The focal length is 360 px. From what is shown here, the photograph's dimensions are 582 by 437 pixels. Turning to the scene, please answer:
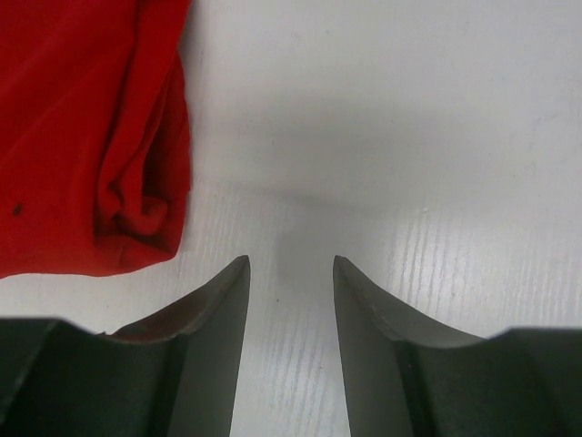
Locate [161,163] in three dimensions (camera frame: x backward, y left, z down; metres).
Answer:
(-0.187, 0.069, -0.032)

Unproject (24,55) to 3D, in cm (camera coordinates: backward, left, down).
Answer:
(-15.9, 12.1, -7.6)

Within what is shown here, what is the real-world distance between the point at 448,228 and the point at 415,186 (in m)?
0.027

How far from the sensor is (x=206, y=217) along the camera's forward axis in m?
0.202

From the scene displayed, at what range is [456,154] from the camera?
0.592ft

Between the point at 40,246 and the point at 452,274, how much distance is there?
0.632 ft

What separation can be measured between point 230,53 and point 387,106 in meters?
0.093

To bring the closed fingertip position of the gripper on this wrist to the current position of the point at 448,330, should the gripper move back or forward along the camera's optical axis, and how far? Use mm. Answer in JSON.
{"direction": "back", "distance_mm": 73}

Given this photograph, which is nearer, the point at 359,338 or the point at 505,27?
the point at 359,338

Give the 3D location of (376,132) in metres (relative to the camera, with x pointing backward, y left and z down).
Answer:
(-0.187, -0.045, -0.048)

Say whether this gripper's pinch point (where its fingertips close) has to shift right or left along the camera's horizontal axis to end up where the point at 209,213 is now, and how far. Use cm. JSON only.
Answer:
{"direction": "left", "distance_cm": 4.6}

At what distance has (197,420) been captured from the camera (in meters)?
0.076

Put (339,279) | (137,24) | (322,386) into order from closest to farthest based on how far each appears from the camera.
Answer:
(339,279) < (137,24) < (322,386)

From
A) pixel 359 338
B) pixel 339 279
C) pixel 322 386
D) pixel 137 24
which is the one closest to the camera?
pixel 359 338

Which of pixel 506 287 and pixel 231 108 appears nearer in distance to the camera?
pixel 506 287

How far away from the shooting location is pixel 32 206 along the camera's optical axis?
0.146 meters

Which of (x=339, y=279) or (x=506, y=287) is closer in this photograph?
(x=339, y=279)

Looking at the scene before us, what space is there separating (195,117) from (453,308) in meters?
0.174

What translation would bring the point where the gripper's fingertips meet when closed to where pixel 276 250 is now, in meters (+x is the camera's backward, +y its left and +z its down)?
(-0.047, 0.007, -0.002)

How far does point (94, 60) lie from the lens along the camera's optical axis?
0.157 m

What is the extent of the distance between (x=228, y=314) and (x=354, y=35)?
0.528 ft

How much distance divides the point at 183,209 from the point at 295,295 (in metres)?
0.078

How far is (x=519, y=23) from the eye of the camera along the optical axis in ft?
0.576

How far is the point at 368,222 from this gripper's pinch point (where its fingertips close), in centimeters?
6.0

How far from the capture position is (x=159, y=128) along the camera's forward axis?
0.606 feet

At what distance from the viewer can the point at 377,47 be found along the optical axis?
186 mm

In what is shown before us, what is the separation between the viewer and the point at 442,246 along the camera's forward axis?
0.182 metres
